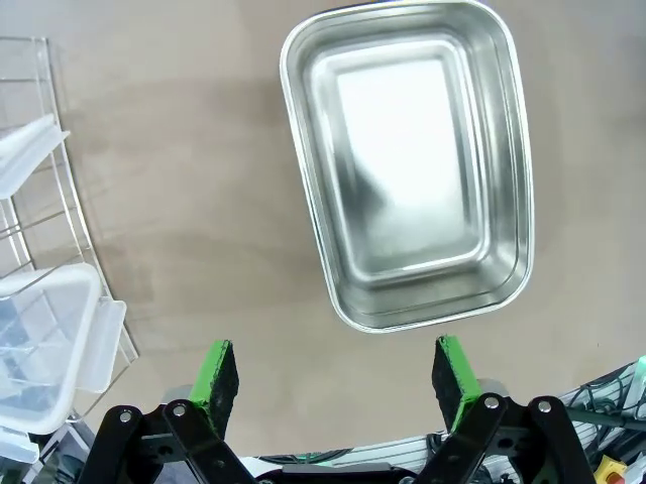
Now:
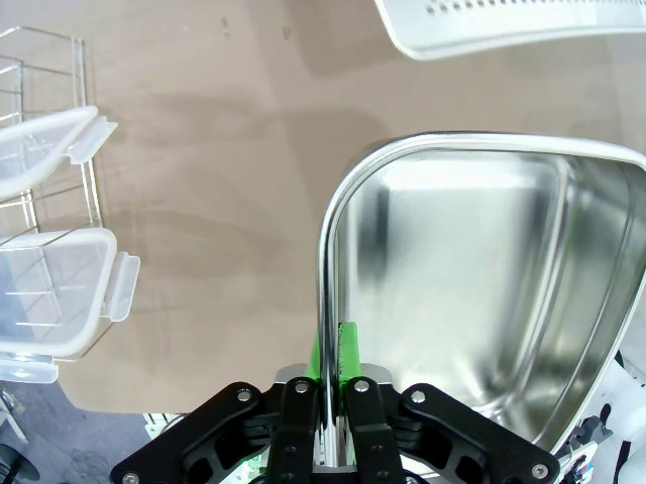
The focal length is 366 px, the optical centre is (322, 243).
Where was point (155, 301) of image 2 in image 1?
[170, 341]
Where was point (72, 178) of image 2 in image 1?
[57, 203]
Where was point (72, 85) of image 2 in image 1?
[37, 92]
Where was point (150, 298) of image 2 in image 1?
[163, 338]
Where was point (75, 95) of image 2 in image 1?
[42, 103]
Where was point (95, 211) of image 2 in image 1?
[85, 240]
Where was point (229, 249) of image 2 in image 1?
[250, 275]
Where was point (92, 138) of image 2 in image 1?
[29, 158]
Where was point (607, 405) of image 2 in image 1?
out of view
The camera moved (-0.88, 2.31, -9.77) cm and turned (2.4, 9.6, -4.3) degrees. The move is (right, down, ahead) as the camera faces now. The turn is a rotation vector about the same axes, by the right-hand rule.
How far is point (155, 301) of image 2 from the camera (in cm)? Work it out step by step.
Match in image 1: (170, 341)
Lens distortion: too large to triangulate
Estimated depth ≈ 36.3 cm
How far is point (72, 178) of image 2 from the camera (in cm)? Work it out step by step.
Match in image 1: (57, 203)
Lens distortion: too large to triangulate
Estimated depth ≈ 31.3 cm
